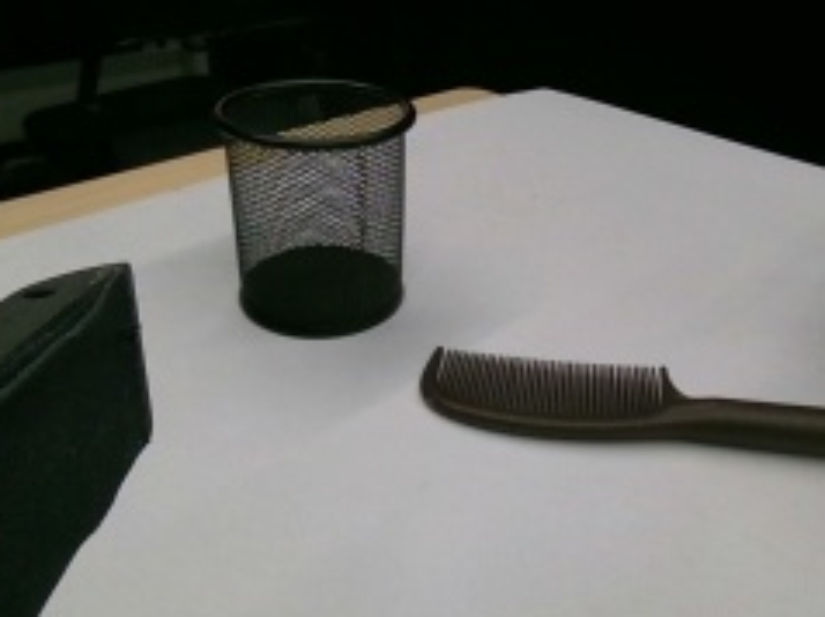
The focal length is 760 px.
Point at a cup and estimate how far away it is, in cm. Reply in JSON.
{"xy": [303, 199], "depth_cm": 32.0}
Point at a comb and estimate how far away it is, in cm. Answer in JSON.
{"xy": [521, 396], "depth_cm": 32.0}
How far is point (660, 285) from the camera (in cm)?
41.8
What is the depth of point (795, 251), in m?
0.463
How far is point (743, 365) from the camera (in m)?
0.355
